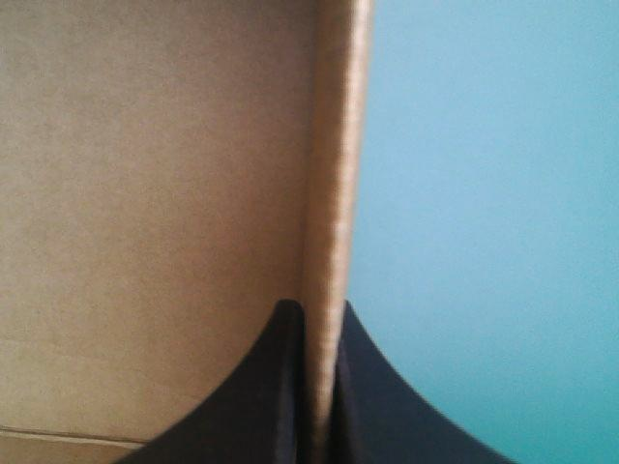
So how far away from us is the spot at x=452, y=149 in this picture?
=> 9.8 in
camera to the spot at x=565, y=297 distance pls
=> 10.3 in
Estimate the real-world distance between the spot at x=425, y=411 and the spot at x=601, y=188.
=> 9.5 in
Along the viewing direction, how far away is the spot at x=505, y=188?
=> 10.0 in
